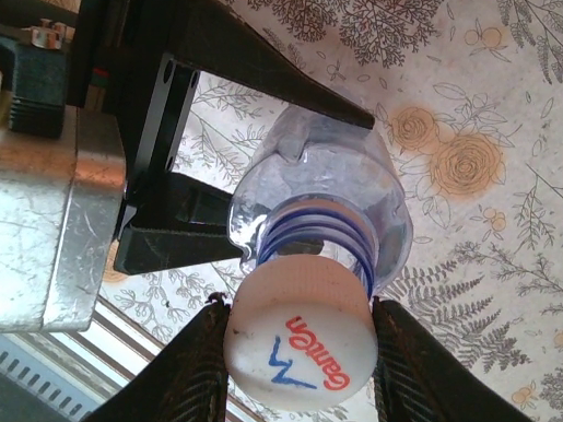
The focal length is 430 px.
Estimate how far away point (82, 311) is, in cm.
9.2
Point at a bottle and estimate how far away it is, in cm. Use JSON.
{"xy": [320, 225], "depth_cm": 10.4}
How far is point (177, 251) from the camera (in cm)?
15.4
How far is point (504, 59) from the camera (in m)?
0.25
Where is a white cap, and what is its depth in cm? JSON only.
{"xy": [302, 348], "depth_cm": 8.3}
